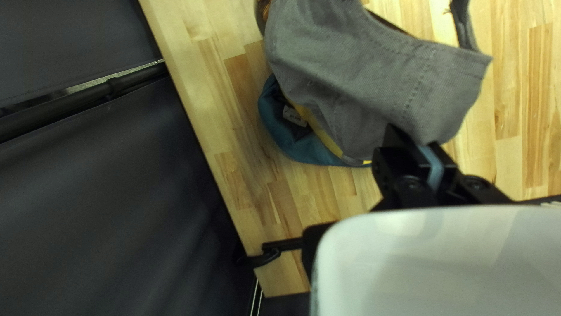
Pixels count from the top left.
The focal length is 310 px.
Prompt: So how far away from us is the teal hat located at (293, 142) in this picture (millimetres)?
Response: 573 mm

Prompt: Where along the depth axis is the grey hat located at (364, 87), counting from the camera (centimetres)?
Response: 13.5 cm

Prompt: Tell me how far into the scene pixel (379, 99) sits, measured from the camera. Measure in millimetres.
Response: 132 mm

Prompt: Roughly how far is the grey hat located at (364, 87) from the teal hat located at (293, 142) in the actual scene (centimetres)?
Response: 43.9 cm

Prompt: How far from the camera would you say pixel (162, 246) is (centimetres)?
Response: 59.4 cm

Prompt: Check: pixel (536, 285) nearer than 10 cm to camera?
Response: Yes

